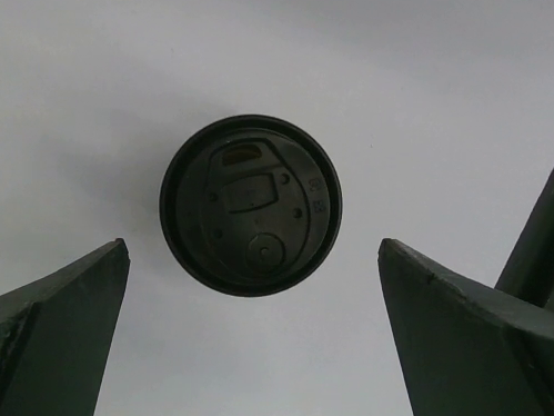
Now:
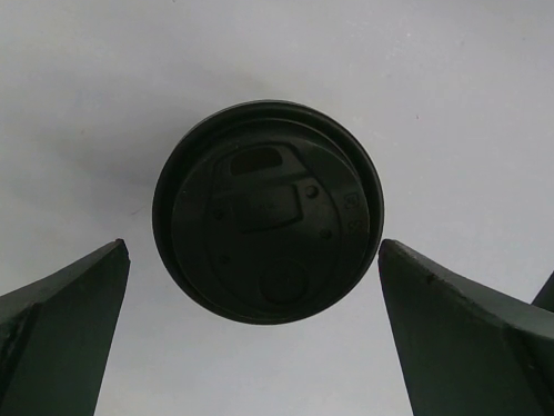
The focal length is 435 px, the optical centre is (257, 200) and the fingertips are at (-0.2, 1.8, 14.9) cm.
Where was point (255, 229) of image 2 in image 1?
[242, 208]
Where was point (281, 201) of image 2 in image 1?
[261, 187]
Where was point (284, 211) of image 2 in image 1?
[264, 195]
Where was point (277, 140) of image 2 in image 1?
[256, 137]
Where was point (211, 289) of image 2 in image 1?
[207, 257]
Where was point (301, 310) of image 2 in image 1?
[280, 278]
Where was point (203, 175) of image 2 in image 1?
[201, 164]
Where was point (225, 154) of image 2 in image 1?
[218, 147]
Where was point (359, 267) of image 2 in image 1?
[324, 241]
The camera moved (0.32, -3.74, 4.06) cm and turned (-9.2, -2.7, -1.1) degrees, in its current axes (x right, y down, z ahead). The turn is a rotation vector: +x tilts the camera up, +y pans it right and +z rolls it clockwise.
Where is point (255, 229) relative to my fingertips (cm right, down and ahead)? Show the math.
Match in image 1: (242, 208)
Lens distortion: small
With the camera's turn undone = (242, 208) rotated by (9.2, 2.7, 1.1) degrees = (263, 138)
Parallax in y = 138 - 229 = -91 px
Pixels from centre = 138 - 200 = -62 px
Depth = (focal length * move down - pixels from centre * move ahead) / parallax = (435 * (-3.74) - (-62) * 4.06) / (-91) = (-1626.9 - (-251.72)) / (-91) = -1375.18 / (-91) = 15.1 cm
Right of the camera = (x - centre x) * depth / focal length = (255 - 257) * 15.1 / 435 = -0.1 cm
Down from the camera = (y - centre y) * depth / focal length = (229 - 200) * 15.1 / 435 = 1.0 cm
From the fingertips = (right, down, depth) - fingertips = (-0.1, 1.0, 15.1) - (-0.2, 1.8, 14.9) = (0.1, -0.8, 0.2) cm
Would the fingertips close on that exact spot? maybe
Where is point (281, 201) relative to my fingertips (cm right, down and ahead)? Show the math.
Match in image 1: (261, 187)
Lens distortion: small
With the camera's turn undone = (261, 187) rotated by (9.2, 2.7, 1.1) degrees = (283, 116)
Parallax in y = 116 - 201 = -85 px
Pixels from centre = 116 - 200 = -84 px
Depth = (focal length * move down - pixels from centre * move ahead) / parallax = (435 * (-3.74) - (-84) * 4.06) / (-85) = (-1626.9 - (-341.04)) / (-85) = -1285.86 / (-85) = 15.1 cm
Right of the camera = (x - centre x) * depth / focal length = (281 - 257) * 15.1 / 435 = 0.8 cm
Down from the camera = (y - centre y) * depth / focal length = (201 - 200) * 15.1 / 435 = 0.0 cm
From the fingertips = (right, down, depth) - fingertips = (0.8, 0.0, 15.1) - (-0.2, 1.8, 14.9) = (1.0, -1.8, 0.2) cm
Would the fingertips close on that exact spot? maybe
